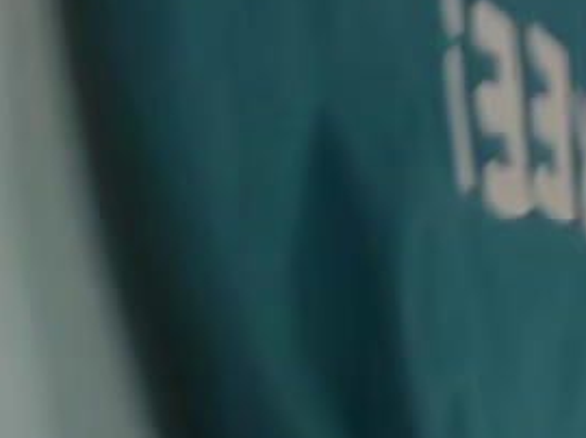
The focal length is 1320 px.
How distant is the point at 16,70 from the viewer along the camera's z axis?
24.3 centimetres

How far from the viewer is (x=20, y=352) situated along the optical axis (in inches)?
9.18

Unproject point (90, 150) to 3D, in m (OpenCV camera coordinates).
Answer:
(-0.039, -0.013, 0.258)

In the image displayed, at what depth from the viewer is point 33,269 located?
9.44 inches

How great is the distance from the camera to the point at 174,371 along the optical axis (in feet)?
0.849

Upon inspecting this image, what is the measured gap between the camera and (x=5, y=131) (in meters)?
0.239

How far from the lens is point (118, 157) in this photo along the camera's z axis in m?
0.249

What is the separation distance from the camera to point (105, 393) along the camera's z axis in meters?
0.251

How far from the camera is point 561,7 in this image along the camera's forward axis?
1.417 feet

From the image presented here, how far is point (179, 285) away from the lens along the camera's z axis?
25.4 centimetres
